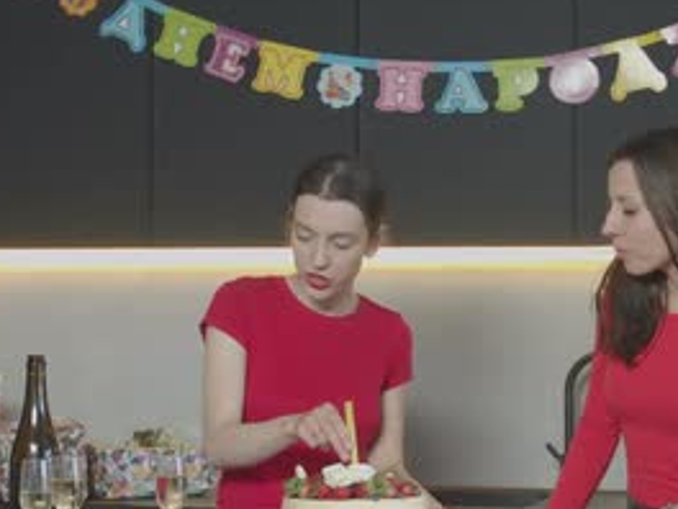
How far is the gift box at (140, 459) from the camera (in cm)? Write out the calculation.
Endpoints: (91, 478), (214, 473)
True size ≈ 26.6 cm
Apparent size = √((214 - 91)² + (478 - 473)²) = 123 px
Focal length ≈ 1840 px
Depth = focal length · true size / apparent size = 1840 · 26.6 / 123 = 397.9 cm
